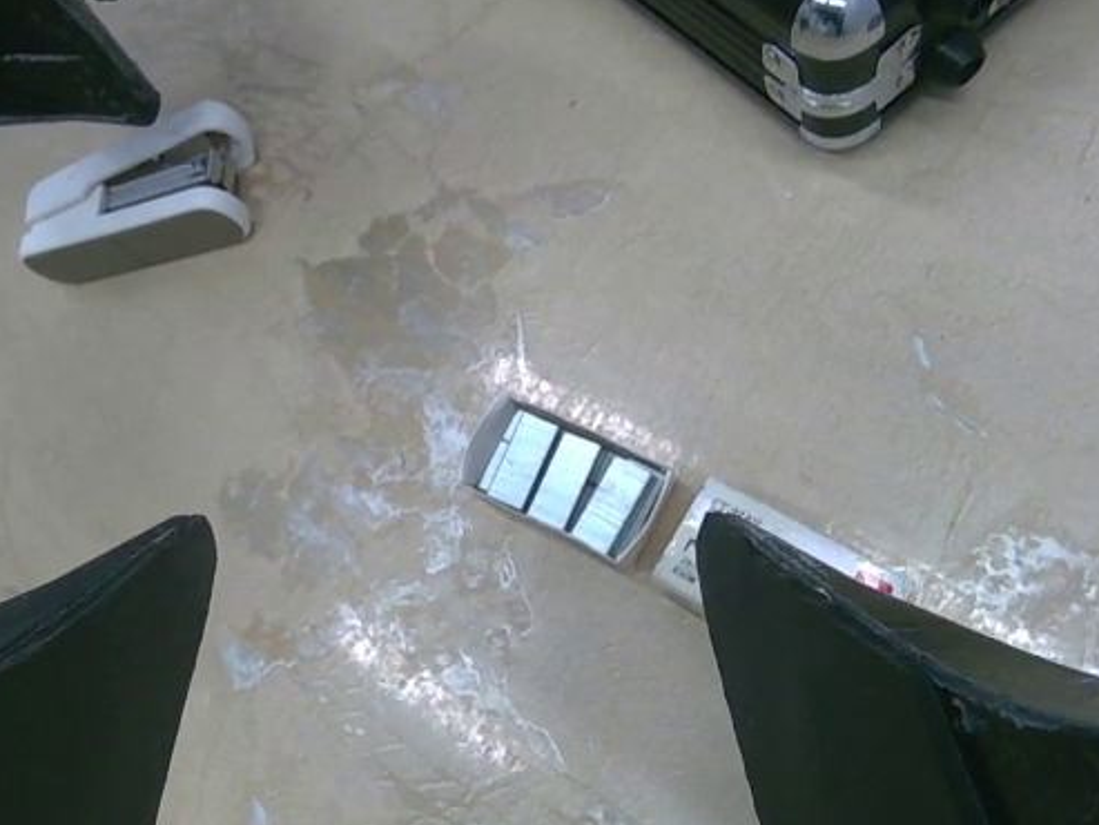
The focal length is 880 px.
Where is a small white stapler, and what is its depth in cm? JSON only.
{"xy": [152, 201], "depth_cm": 33.3}
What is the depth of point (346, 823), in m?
0.259
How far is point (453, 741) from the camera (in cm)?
25.3
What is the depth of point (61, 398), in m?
0.362
